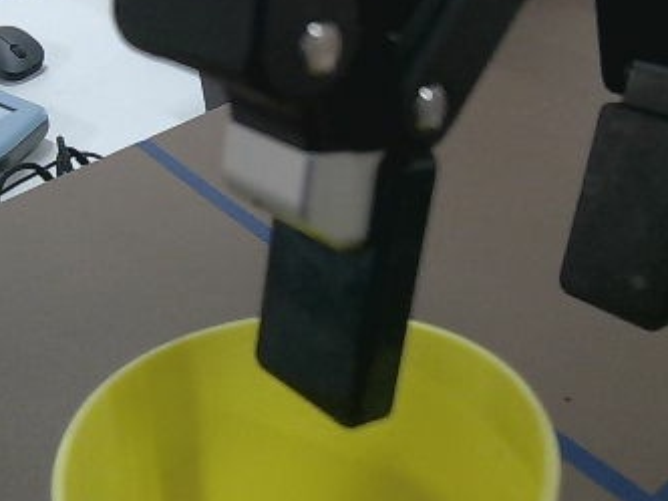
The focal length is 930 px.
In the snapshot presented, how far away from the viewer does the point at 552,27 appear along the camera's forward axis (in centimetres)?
71.0

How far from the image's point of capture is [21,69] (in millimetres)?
970

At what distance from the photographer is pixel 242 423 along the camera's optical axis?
171 millimetres

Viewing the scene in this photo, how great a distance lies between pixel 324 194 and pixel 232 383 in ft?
0.204

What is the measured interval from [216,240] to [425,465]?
1.218 feet

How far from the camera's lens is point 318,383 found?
5.51 inches

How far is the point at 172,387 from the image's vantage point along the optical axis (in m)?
0.164

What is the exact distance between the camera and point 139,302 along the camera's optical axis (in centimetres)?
48.4

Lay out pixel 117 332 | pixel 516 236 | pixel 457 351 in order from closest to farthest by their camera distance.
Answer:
pixel 457 351 < pixel 117 332 < pixel 516 236

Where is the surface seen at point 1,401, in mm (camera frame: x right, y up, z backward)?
(-157, -71, -434)

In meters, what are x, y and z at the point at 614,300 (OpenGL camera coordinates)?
(0.052, -0.009, -0.180)

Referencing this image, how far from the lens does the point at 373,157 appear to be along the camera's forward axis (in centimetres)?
11.9

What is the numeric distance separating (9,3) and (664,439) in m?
1.045

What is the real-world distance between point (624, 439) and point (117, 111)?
0.630 metres

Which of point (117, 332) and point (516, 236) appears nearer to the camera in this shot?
point (117, 332)

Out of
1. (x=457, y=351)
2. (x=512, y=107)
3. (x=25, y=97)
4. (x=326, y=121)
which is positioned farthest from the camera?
(x=25, y=97)

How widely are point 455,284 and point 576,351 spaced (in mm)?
70

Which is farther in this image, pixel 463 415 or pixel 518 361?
pixel 518 361

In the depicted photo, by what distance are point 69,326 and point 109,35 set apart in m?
0.658

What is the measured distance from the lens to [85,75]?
96.4 cm

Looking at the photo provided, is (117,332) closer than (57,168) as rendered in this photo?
Yes

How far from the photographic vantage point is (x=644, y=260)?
17.5 centimetres

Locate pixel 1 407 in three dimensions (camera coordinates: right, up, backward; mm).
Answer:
(-155, -73, -431)
